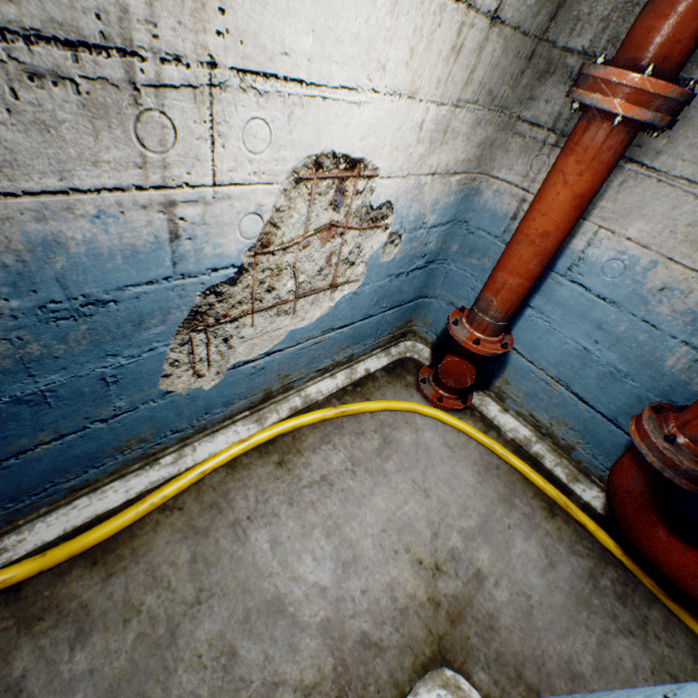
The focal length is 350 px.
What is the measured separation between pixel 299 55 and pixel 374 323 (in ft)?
5.71

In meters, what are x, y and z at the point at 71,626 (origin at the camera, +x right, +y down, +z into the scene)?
(-1.18, 1.18, 1.49)

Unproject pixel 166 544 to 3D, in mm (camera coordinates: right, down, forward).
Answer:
(-930, 996, 1776)

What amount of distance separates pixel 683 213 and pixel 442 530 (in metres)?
2.15

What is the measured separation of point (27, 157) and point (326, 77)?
94 centimetres

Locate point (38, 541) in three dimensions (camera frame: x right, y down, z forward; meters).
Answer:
(-1.45, 0.90, 1.63)

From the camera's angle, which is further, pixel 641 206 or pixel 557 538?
pixel 557 538

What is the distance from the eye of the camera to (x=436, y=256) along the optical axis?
263cm

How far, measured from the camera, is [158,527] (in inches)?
71.8

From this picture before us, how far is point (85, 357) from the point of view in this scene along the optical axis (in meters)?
1.29

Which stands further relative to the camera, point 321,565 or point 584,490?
point 584,490

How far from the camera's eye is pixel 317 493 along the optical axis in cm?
214

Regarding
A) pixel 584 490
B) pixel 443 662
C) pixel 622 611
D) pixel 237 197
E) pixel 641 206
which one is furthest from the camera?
pixel 584 490

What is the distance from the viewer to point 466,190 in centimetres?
231

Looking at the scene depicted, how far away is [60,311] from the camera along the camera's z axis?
114cm

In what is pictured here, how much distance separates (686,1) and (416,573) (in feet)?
9.16

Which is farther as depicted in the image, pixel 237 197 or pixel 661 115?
pixel 661 115

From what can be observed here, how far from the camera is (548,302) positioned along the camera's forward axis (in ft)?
7.71

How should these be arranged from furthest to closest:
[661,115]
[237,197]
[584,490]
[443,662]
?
[584,490] → [443,662] → [661,115] → [237,197]

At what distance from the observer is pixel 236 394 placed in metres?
2.06

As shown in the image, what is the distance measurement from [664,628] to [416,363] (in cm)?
227

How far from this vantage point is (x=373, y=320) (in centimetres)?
261

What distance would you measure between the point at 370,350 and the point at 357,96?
1.85m
